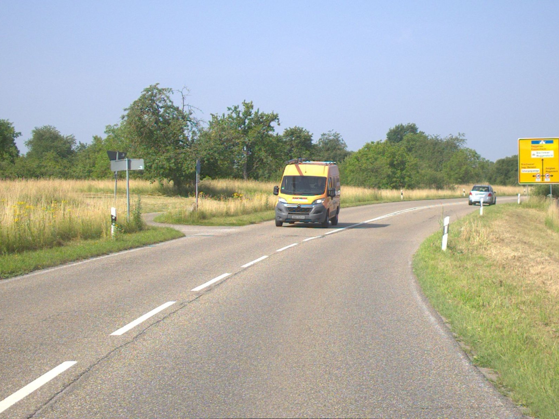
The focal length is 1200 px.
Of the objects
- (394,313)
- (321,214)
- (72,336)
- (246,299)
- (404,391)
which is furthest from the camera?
(321,214)

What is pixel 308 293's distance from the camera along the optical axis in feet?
60.4

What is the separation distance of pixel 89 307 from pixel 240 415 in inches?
307

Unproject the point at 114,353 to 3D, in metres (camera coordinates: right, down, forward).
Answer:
(-1.53, 1.33, 11.17)

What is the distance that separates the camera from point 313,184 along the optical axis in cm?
4849

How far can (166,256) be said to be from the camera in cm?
2717

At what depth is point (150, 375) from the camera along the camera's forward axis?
9.96 m

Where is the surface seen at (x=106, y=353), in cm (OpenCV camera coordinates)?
(-161, 133, 1116)

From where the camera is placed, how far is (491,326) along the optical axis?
12951 millimetres

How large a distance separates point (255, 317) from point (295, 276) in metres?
7.38

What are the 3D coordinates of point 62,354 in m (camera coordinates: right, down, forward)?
(-2.01, 1.34, 11.09)

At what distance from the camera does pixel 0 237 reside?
1006 inches

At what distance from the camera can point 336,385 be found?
31.3 ft

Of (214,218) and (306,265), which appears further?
(214,218)

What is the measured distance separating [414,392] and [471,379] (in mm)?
976

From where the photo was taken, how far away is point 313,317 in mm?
14746

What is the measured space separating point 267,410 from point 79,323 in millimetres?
5966

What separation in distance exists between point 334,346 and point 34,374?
3.32 meters

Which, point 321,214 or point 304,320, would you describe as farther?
point 321,214

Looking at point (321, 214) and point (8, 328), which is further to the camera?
point (321, 214)

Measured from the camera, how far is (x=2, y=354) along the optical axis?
11235 mm

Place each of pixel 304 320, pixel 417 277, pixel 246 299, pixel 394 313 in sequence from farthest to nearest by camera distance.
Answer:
pixel 417 277 → pixel 246 299 → pixel 394 313 → pixel 304 320

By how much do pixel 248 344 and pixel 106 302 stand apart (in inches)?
186
